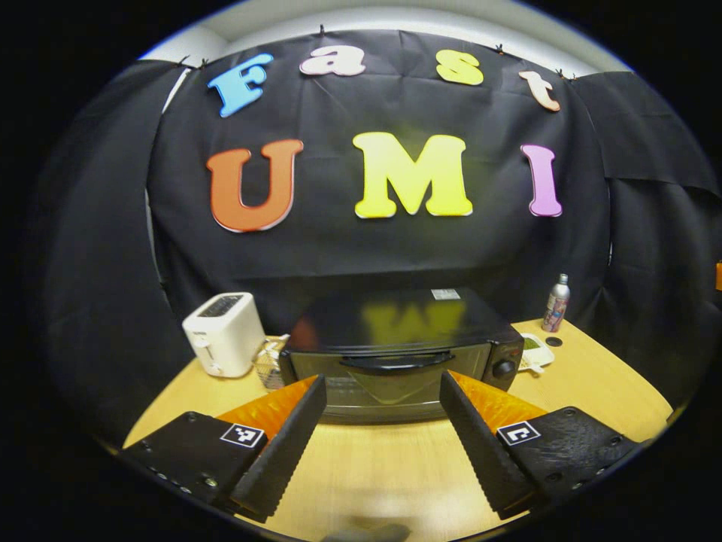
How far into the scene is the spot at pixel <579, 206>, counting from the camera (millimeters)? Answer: 564
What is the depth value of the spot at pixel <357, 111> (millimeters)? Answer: 564
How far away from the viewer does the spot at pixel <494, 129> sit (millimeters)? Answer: 561
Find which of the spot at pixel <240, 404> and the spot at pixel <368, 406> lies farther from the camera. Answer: spot at pixel <240, 404>
